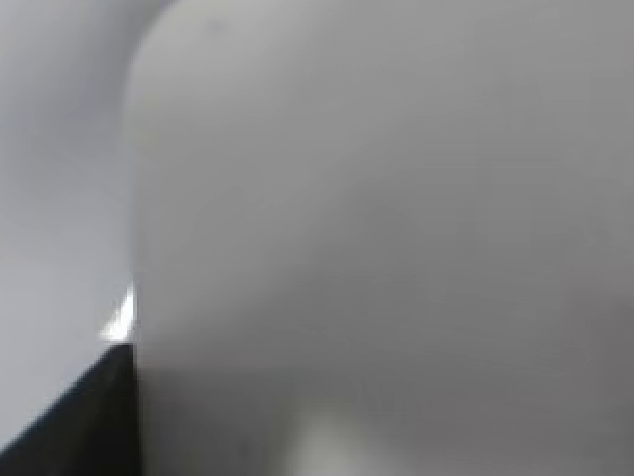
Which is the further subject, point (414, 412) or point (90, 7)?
point (90, 7)

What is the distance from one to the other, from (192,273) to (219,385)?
0.040 ft

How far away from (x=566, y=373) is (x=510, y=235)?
0.015 m

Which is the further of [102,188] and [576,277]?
[102,188]

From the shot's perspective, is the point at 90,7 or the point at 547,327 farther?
the point at 90,7

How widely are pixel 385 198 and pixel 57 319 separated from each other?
0.073 m

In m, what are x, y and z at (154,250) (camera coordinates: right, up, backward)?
(-0.016, -0.001, -0.106)

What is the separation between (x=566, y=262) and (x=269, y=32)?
0.037m

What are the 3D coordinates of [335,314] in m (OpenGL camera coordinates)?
(0.002, -0.008, -0.104)

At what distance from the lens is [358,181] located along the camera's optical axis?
0.329 ft

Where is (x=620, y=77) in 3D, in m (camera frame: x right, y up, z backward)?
(0.029, 0.015, -0.095)

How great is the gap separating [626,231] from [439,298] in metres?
0.020

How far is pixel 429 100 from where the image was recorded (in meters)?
0.098

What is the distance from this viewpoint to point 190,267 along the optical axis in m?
0.105

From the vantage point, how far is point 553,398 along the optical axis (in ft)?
0.338

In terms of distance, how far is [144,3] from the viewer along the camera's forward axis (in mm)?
136

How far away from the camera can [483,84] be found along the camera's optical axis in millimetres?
97

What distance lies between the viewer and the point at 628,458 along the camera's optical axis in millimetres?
104

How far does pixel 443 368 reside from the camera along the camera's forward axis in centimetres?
10.4

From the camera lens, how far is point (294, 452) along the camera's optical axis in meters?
0.108
